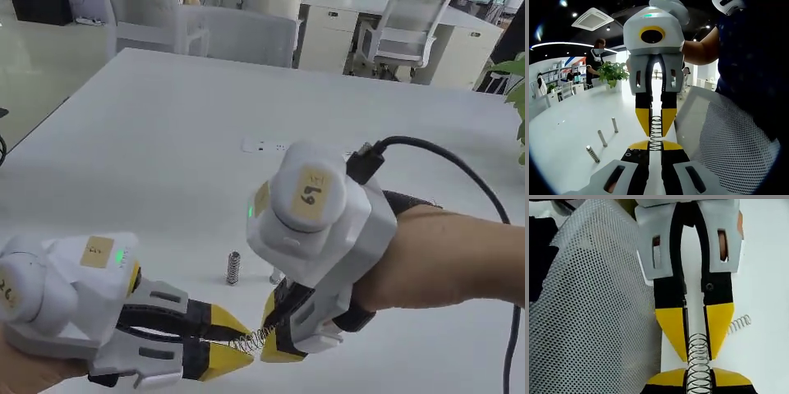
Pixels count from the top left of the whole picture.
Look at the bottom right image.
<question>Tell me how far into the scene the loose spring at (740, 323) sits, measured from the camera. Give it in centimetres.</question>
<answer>About 21.3 cm.</answer>
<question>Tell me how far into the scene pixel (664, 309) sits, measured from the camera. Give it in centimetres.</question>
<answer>About 12.0 cm.</answer>
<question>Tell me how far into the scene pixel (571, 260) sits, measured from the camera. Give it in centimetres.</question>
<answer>About 16.8 cm.</answer>
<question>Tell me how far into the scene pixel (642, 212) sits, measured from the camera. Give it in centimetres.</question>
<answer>About 11.6 cm.</answer>
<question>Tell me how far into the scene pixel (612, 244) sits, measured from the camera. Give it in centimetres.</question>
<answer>About 20.9 cm.</answer>
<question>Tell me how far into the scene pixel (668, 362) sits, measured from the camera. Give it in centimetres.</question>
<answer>About 22.3 cm.</answer>
